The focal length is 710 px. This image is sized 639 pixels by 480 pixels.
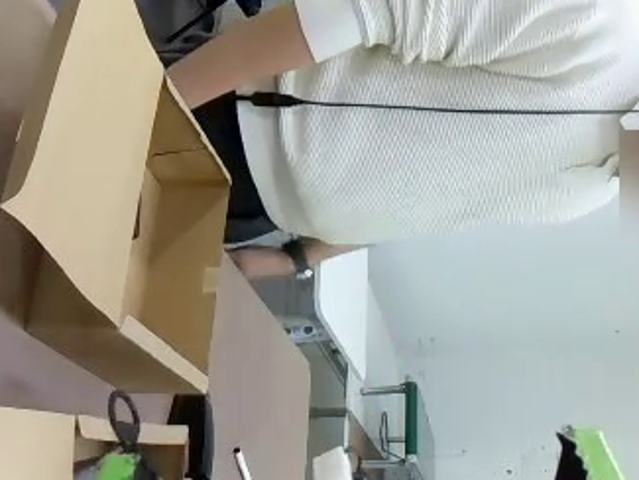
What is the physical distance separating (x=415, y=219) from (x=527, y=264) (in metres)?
2.564

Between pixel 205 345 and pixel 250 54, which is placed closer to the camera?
pixel 205 345

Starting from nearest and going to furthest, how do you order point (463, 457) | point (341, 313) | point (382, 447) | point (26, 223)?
point (26, 223) < point (341, 313) < point (382, 447) < point (463, 457)

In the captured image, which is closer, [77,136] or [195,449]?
[77,136]

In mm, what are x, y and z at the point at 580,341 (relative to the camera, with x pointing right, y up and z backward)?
(1473, -559, -3805)

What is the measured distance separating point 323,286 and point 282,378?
50.8cm

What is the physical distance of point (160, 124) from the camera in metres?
0.667

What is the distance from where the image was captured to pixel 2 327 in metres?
0.499

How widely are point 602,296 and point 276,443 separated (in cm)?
284.3

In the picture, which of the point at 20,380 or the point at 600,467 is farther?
the point at 20,380

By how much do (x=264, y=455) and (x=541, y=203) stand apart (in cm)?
56.3

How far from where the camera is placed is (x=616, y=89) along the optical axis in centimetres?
84.6

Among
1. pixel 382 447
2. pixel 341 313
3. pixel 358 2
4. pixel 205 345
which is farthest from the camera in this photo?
pixel 382 447

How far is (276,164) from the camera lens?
985mm

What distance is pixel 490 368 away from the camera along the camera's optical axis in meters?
3.885

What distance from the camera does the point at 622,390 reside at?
3611mm

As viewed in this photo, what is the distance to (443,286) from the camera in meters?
3.584

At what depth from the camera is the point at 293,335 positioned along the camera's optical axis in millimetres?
1701

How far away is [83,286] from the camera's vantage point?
1.406 feet

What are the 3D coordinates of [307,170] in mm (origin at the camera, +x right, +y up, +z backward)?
(-16, 95, -963)

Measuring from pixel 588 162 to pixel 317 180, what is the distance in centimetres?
36.8

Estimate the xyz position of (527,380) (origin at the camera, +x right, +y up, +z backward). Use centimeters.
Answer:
(115.7, -77.2, -378.9)

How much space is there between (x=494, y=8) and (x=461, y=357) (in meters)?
3.336
